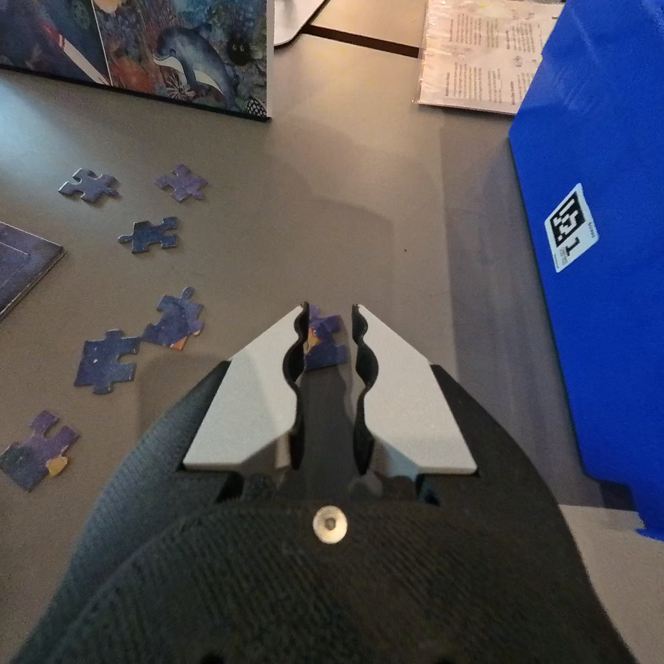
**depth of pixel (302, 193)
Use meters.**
0.214

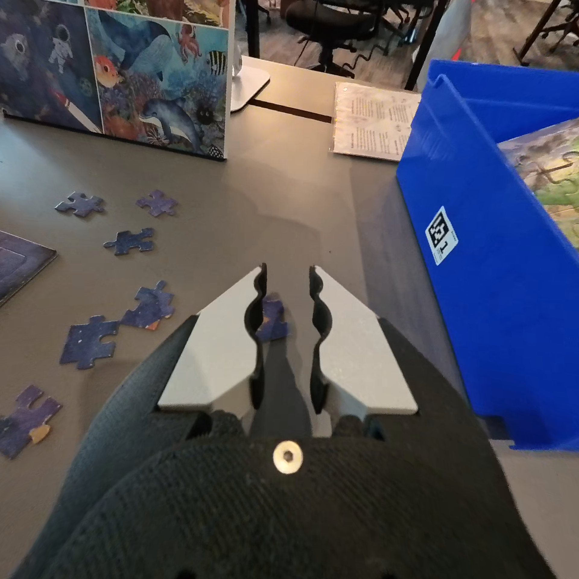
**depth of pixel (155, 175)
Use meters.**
0.266

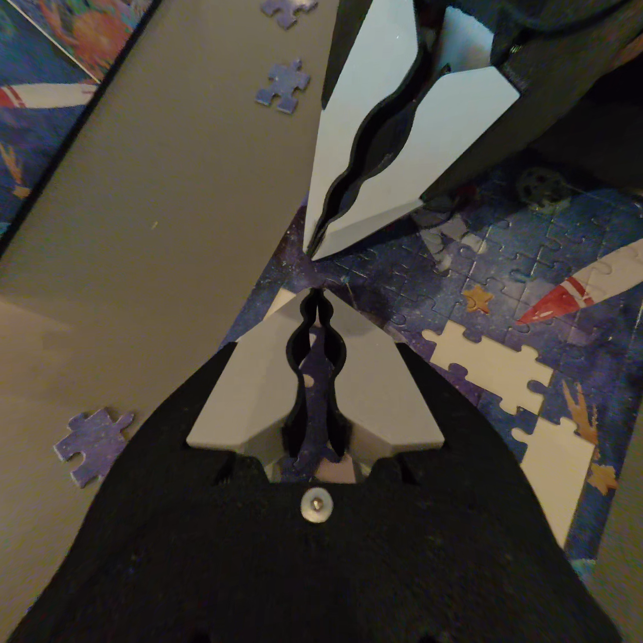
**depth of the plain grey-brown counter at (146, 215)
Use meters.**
0.166

